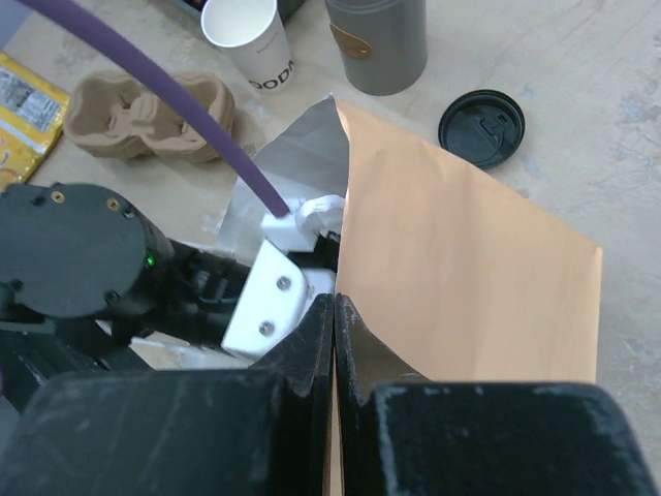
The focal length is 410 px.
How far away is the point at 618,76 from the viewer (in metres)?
0.450

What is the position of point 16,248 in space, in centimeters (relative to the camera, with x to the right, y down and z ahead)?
(-12.8, -0.2, 15.9)

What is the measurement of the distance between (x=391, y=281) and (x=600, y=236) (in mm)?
353

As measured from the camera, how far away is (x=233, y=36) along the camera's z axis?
1.505ft

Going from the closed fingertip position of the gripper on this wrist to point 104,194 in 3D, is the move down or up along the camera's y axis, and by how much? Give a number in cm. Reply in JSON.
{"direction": "up", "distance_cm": 4.3}

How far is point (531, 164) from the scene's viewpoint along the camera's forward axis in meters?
0.450

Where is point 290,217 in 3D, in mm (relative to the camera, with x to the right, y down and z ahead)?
(-19, -15, 164)

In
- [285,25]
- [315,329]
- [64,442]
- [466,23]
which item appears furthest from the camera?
[285,25]

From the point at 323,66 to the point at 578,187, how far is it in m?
0.344

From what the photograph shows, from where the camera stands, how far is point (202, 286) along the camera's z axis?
0.768 feet

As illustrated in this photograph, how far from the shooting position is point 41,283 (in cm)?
15.9

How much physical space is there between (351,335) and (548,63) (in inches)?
19.89

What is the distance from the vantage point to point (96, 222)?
16.6 centimetres

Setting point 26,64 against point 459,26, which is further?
point 26,64

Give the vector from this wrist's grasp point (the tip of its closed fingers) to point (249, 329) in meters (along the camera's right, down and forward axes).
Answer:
(-0.035, 0.013, 0.018)

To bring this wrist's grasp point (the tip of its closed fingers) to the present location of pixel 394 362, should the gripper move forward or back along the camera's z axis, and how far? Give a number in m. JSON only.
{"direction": "back", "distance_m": 0.064}

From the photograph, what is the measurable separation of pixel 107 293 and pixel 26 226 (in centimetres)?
4.3

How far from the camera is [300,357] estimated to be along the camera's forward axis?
87 mm

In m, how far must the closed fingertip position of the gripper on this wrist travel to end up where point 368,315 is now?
0.019

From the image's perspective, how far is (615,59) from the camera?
0.455 m

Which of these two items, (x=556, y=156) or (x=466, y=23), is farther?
(x=466, y=23)

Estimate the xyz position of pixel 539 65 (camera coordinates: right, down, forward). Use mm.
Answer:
(236, -221, 472)

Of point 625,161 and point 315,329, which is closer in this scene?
point 315,329

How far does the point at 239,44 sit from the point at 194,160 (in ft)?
0.473

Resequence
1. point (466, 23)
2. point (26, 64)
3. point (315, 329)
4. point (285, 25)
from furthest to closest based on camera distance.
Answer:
point (26, 64), point (285, 25), point (466, 23), point (315, 329)

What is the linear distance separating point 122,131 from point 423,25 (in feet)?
1.315

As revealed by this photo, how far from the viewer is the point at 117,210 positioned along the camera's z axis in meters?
0.168
